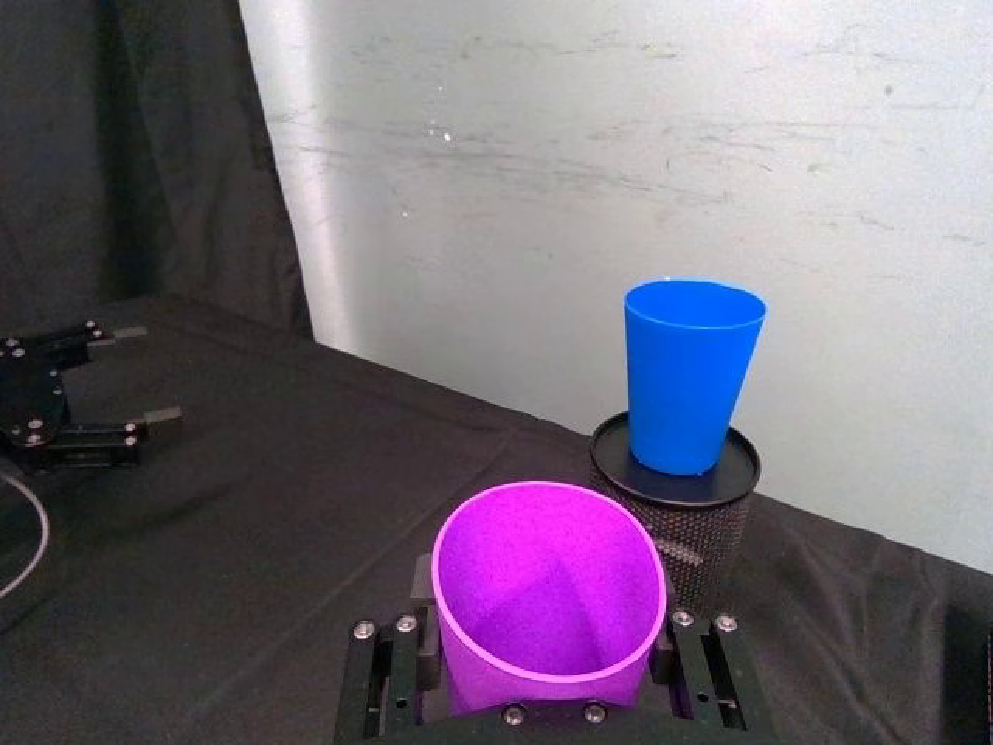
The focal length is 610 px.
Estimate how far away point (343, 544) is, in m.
0.392
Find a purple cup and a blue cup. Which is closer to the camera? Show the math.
Purple cup: pixel (546, 575), depth: about 16.7 cm
Blue cup: pixel (691, 329), depth: about 25.3 cm
Compare the depths: 16.7 < 25.3
Closer: purple cup
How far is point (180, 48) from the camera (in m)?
0.784
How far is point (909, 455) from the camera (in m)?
0.646
